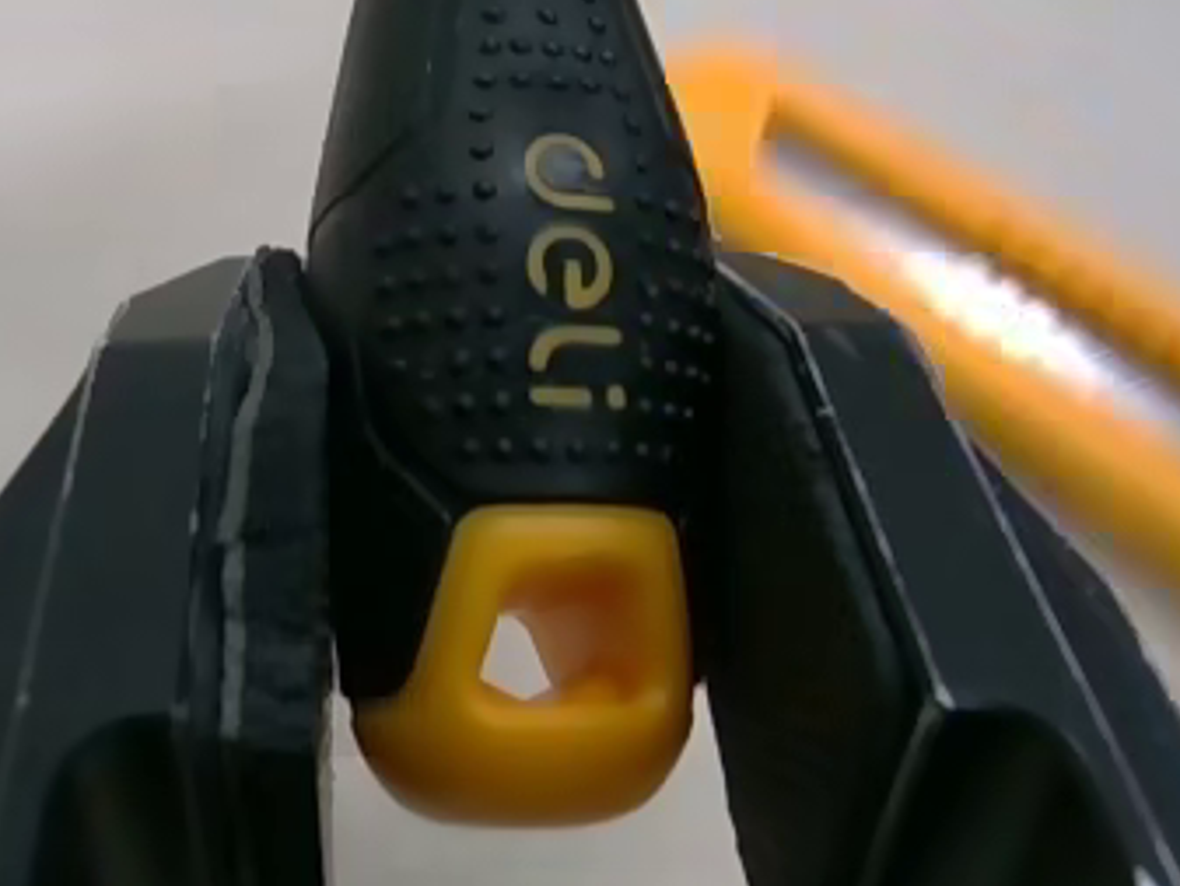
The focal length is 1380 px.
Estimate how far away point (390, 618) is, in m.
0.075
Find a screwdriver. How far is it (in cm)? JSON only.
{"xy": [516, 295], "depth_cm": 7.6}
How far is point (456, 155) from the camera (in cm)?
8.0
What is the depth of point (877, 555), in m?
0.062
